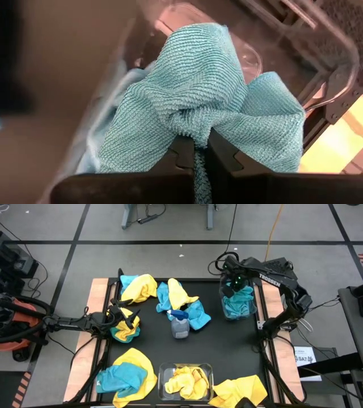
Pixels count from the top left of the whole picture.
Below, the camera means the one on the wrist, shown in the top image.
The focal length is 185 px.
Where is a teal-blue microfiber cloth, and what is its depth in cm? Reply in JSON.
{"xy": [198, 107], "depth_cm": 9.5}
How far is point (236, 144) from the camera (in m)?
0.098
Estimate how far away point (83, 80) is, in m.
0.220
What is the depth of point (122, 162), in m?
0.094
